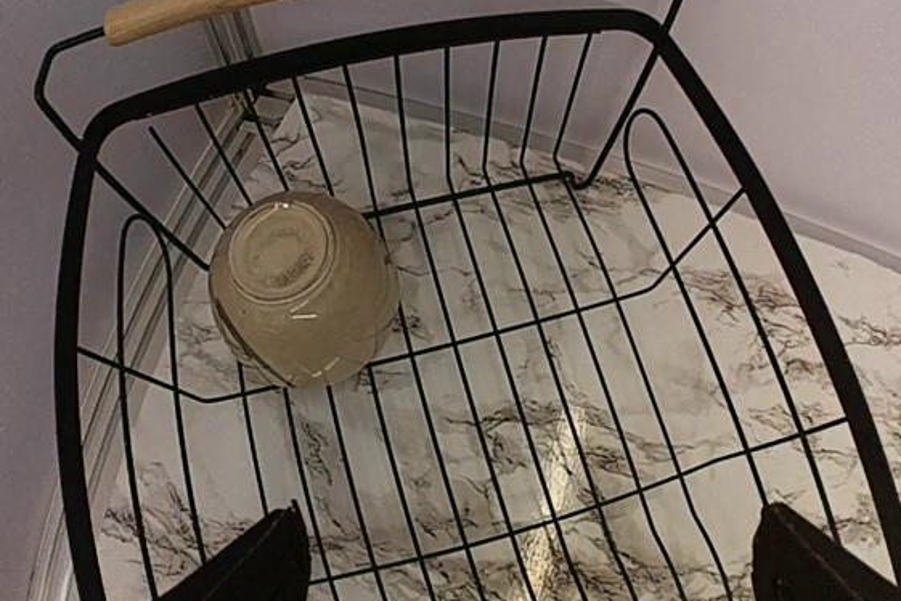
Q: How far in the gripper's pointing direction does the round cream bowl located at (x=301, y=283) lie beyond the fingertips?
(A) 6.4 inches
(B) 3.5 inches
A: A
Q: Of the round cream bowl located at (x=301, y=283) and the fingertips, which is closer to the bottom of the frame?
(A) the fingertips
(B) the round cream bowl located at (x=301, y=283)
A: A
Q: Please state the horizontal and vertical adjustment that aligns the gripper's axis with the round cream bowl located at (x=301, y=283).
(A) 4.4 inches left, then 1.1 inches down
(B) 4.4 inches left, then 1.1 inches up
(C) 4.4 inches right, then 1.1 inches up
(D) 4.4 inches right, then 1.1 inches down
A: A
